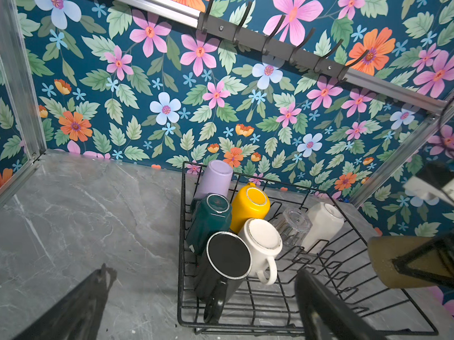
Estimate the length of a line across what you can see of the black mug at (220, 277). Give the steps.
True size ≈ 7.2 cm
Opposite edges: (196, 269), (239, 285)
Size in the image = √((239 − 196)² + (285 − 269)²) = 46 px
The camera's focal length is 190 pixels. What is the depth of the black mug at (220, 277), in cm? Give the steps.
Distance = focal length × true size / size in the image = 190 × 7.2 / 46 = 29.7 cm
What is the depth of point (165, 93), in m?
0.53
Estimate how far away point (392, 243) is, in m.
0.29
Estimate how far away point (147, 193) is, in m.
0.53
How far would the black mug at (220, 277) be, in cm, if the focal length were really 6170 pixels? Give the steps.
Distance = focal length × true size / size in the image = 6170 × 7.2 / 46 = 965.7 cm
